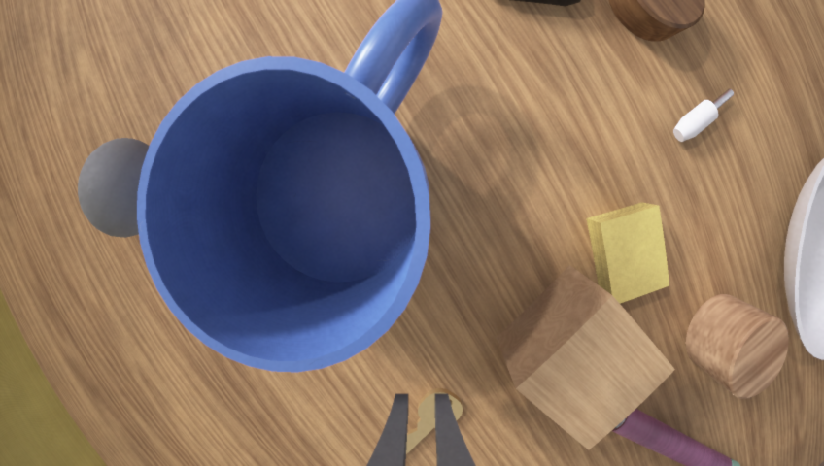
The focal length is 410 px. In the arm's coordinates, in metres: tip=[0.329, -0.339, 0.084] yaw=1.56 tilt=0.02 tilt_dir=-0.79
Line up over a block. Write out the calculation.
Block: at (581, 357)
Spot straight below the gripper: (424, 324)
Error right in the image ≈ 0.053 m
Error up in the image ≈ 0.005 m (as if seen from straight overhead; perspective puts the point's pixel below the landing spot)
Image right, in the arm's axes = (cos(yaw), sin(yaw)) = (cos(1.56), sin(1.56)) = (0.011, 1.000)
Image up, in the arm's axes = (-sin(yaw), cos(yaw)) = (-1.000, 0.011)
Move = error right × image right + error up × image up = 0.053 × (0.011, 1.000) + 0.005 × (-1.000, 0.011) = (-0.004, 0.053) m
Target = tip + move = (0.329, -0.339) + (-0.004, 0.053) = (0.325, -0.286) m
Length of the move = √((-0.004)² + 0.053²) = 0.053 m
Lined up to begin with (within 0.02 m)? 0.053 ≥ 0.02, so no
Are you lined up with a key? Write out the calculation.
Key: at (429, 416)
Spot straight below the gripper: (424, 324)
Error right in the image ≈ 0.002 m
Error up in the image ≈ -0.044 m
Image right, in the arm's axes = (cos(yaw), sin(yaw)) = (cos(1.56), sin(1.56)) = (0.011, 1.000)
Image up, in the arm's axes = (-sin(yaw), cos(yaw)) = (-1.000, 0.011)
Move = error right × image right + error up × image up = 0.002 × (0.011, 1.000) + (-0.044) × (-1.000, 0.011) = (0.044, 0.002) m
Target = tip + move = (0.329, -0.339) + (0.044, 0.002) = (0.373, -0.337) m
Length of the move = √(0.044² + 0.002²) = 0.044 m
Lined up (within 0.02 m)? 0.044 ≥ 0.02, so no
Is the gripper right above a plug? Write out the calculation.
Plug: at (700, 116)
Spot straight below the gripper: (424, 324)
Error right in the image ≈ 0.120 m
Error up in the image ≈ 0.092 m
Image right, in the arm's axes = (cos(yaw), sin(yaw)) = (cos(1.56), sin(1.56)) = (0.011, 1.000)
Image up, in the arm's axes = (-sin(yaw), cos(yaw)) = (-1.000, 0.011)
Move = error right × image right + error up × image up = 0.120 × (0.011, 1.000) + 0.092 × (-1.000, 0.011) = (-0.091, 0.121) m
Target = tip + move = (0.329, -0.339) + (-0.091, 0.121) = (0.238, -0.218) m
Length of the move = √((-0.091)² + 0.121²) = 0.151 m
Lined up (within 0.02 m)? 0.151 ≥ 0.02, so no
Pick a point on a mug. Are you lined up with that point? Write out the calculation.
Mug: at (292, 201)
Spot straight below the gripper: (424, 324)
Error right in the image ≈ -0.053 m
Error up in the image ≈ 0.053 m
Image right, in the arm's axes = (cos(yaw), sin(yaw)) = (cos(1.56), sin(1.56)) = (0.011, 1.000)
Image up, in the arm's axes = (-sin(yaw), cos(yaw)) = (-1.000, 0.011)
Move = error right × image right + error up × image up = -0.053 × (0.011, 1.000) + 0.053 × (-1.000, 0.011) = (-0.054, -0.052) m
Target = tip + move = (0.329, -0.339) + (-0.054, -0.052) = (0.275, -0.391) m
Length of the move = √((-0.054)² + (-0.052)²) = 0.075 m
Lined up (within 0.02 m)? 0.075 ≥ 0.02, so no
